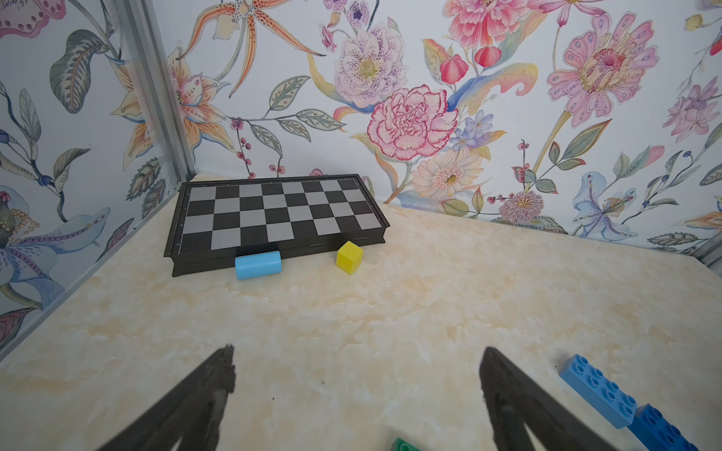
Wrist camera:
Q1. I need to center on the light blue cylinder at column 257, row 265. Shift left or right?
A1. left

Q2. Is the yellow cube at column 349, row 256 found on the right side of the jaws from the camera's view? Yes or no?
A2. no

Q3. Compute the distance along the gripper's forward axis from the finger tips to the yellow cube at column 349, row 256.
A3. approx. 24.2cm

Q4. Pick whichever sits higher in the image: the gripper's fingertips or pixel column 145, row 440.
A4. the gripper's fingertips

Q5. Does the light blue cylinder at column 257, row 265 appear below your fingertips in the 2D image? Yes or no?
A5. no

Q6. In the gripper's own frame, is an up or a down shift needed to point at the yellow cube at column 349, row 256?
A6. down

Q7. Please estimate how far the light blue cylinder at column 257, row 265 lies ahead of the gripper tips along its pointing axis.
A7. approx. 21.1cm

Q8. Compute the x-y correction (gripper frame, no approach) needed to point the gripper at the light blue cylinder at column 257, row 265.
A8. left: 13.3cm, then down: 11.3cm

